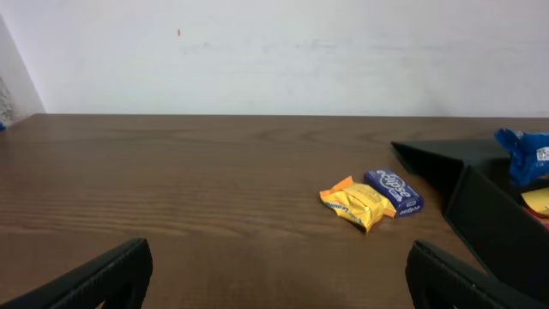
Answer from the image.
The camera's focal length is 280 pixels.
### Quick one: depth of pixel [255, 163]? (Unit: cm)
Pixel [255, 163] sits about 44.8 cm away.

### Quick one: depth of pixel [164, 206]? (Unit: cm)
Pixel [164, 206] sits about 36.1 cm away.

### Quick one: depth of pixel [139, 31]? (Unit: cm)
Pixel [139, 31] sits about 53.5 cm away.

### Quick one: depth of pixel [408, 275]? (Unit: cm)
Pixel [408, 275] sits about 9.5 cm away.

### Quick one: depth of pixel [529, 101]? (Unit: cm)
Pixel [529, 101] sits about 58.8 cm away.

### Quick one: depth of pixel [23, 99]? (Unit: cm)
Pixel [23, 99] sits about 59.8 cm away.

